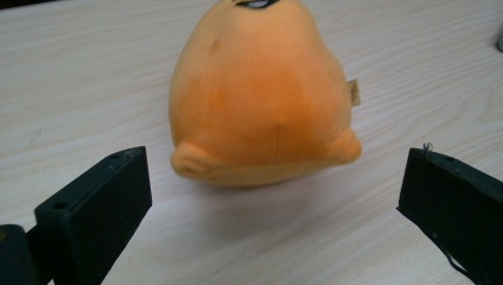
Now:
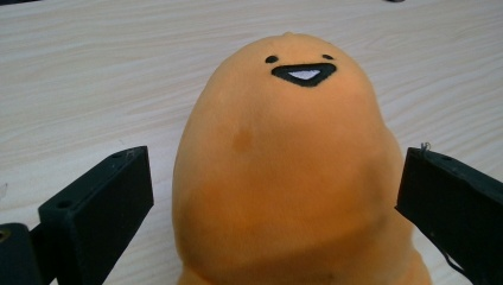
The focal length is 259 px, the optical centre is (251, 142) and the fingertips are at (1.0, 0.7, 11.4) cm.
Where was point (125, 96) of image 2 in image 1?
[131, 66]
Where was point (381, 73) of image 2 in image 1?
[347, 39]
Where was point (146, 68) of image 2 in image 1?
[148, 45]
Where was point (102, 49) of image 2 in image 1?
[112, 33]
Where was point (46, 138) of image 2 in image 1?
[69, 97]
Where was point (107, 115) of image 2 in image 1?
[118, 79]
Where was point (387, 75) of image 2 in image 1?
[352, 41]
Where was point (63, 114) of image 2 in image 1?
[82, 80]
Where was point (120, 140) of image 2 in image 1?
[129, 96]
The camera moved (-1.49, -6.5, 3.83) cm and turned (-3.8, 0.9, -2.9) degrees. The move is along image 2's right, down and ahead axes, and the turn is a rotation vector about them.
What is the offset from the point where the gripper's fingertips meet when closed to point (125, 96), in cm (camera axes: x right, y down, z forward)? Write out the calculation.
In image 1: (131, 66)
Lens distortion: small
Without the rotation = (131, 66) rotated by (3.8, -0.9, 2.9) degrees = (128, 40)
Shift in y = 40 - 96 = -56 px
Pixels from centre = 40 - 142 = -102 px
Depth = (focal length * move down - pixels from centre * move ahead) / shift = (259 * (-6.5) - (-102) * 3.83) / (-56) = (-1683.5 - (-390.66)) / (-56) = -1292.84 / (-56) = 23.1 cm
Right of the camera: about -11.4 cm
Down from the camera: about -4.1 cm
From the fingertips = (right, down, depth) - fingertips = (-11.4, -4.1, 23.1) - (1.0, 0.7, 11.4) = (-12.4, -4.8, 11.7) cm
Would closing now pinch that exact spot? no
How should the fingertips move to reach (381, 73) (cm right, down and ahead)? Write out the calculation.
In image 1: (347, 39)
Lens distortion: small
Without the rotation = (347, 39) rotated by (3.8, -0.9, 2.9) degrees = (351, 24)
Shift in y = 24 - 73 = -49 px
Pixels from centre = 24 - 142 = -118 px
Depth = (focal length * move down - pixels from centre * move ahead) / shift = (259 * (-6.5) - (-118) * 3.83) / (-49) = (-1683.5 - (-451.94)) / (-49) = -1231.56 / (-49) = 25.1 cm
Right of the camera: about 12.7 cm
Down from the camera: about -6.8 cm
From the fingertips = (right, down, depth) - fingertips = (12.7, -6.8, 25.1) - (1.0, 0.7, 11.4) = (11.7, -7.5, 13.7) cm
Would closing now pinch that exact spot? no
